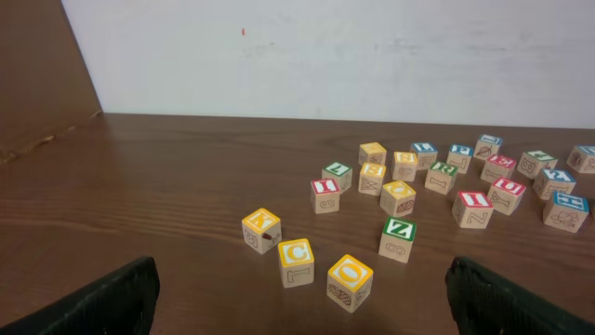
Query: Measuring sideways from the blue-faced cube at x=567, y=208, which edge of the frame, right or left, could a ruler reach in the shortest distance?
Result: right
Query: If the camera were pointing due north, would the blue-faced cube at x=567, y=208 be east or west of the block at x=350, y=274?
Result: east
